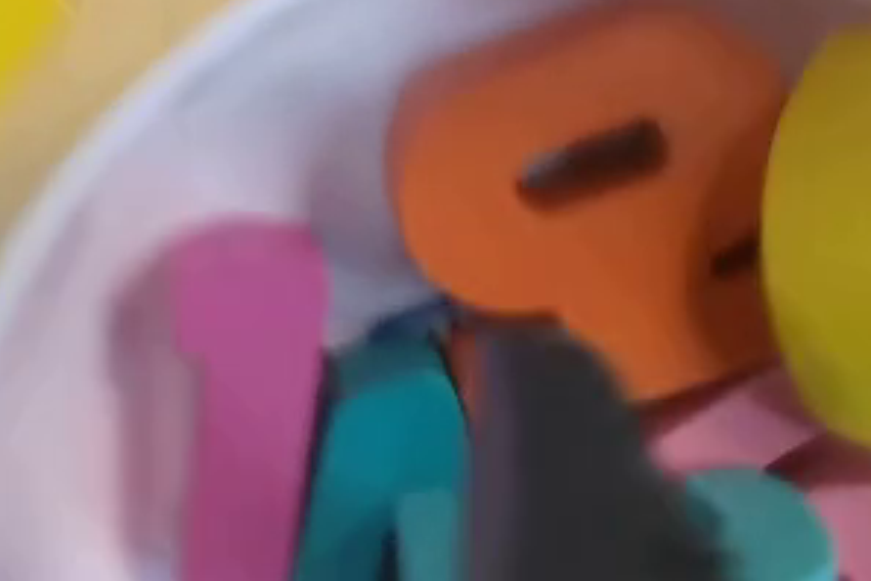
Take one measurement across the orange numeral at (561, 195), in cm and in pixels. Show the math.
Actual size: about 3.5 cm
Endpoints: (391, 188), (758, 205)
Apparent size = sqrt((758 - 391)^2 + (205 - 188)^2) = 367 px
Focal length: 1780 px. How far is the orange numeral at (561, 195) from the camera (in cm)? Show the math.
Depth = focal length * actual size / apparent size = 1780 * 3.5 / 367 = 17.0 cm
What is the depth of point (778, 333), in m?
0.17
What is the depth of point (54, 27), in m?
0.17
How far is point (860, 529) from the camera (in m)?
0.18
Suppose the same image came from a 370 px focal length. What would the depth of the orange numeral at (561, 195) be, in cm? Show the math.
Depth = focal length * actual size / apparent size = 370 * 3.5 / 367 = 3.5 cm
